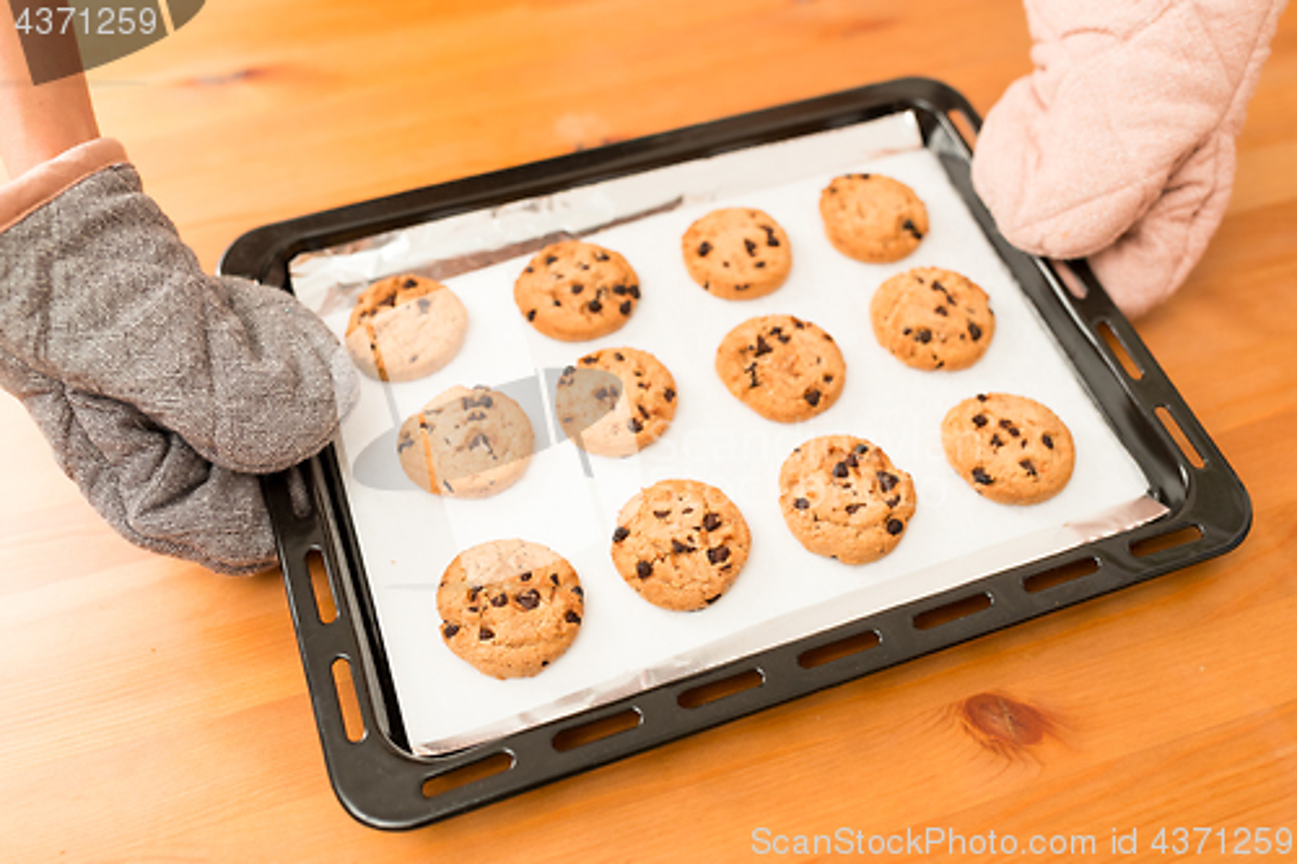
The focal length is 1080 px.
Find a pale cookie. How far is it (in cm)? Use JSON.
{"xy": [509, 608], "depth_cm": 49.3}
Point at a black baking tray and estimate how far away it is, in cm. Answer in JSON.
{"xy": [774, 670], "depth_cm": 47.2}
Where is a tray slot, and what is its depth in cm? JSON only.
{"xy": [839, 649], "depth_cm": 49.8}
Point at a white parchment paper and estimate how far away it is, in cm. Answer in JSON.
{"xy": [699, 426], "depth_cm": 55.6}
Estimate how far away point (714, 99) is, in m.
0.677
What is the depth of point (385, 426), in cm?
54.1
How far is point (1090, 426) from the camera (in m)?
0.556
